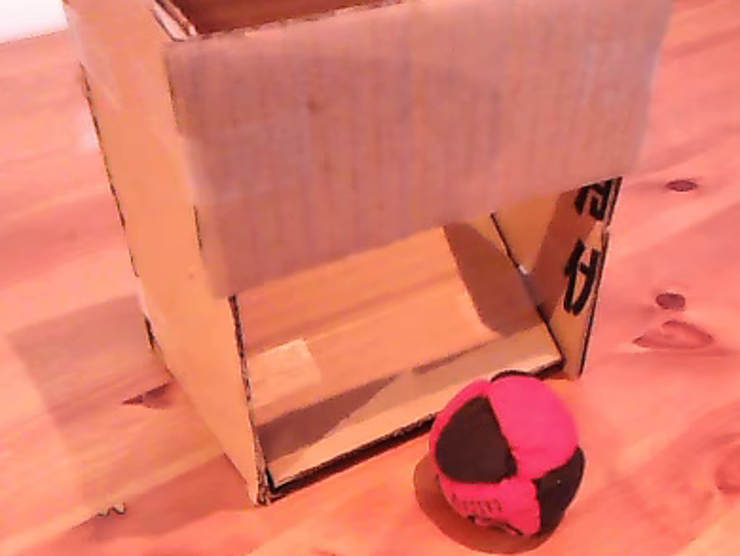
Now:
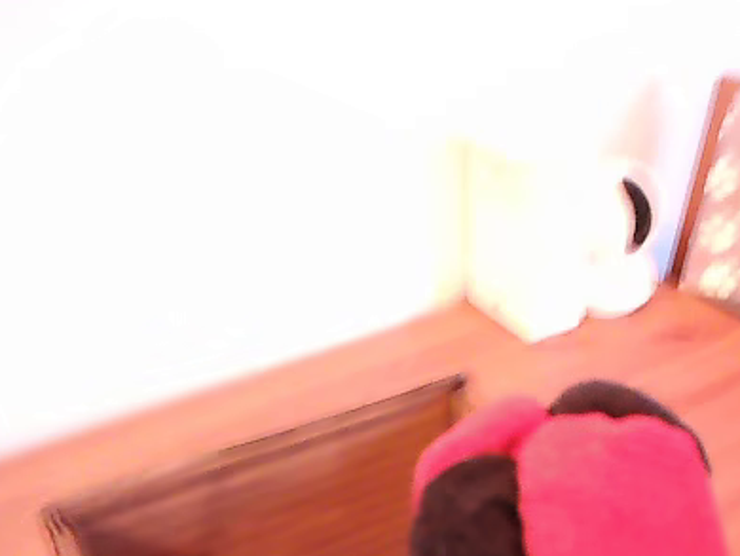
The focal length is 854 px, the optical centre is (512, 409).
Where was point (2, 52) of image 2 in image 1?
out of view
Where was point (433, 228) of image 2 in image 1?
out of view
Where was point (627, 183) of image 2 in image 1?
out of view
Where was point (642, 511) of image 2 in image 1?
moved
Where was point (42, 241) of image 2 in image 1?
out of view
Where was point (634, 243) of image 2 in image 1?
out of view
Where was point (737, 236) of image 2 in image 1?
out of view
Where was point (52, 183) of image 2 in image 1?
out of view
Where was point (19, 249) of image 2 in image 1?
out of view
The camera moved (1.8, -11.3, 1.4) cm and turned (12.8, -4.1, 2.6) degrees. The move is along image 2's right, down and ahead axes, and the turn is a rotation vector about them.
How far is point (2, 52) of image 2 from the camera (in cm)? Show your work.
Same point in image 1: out of view, so can't triangulate
Depth ≈ 43.8 cm
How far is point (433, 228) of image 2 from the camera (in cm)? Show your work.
Same point in image 1: out of view, so can't triangulate
Depth ≈ 66.4 cm
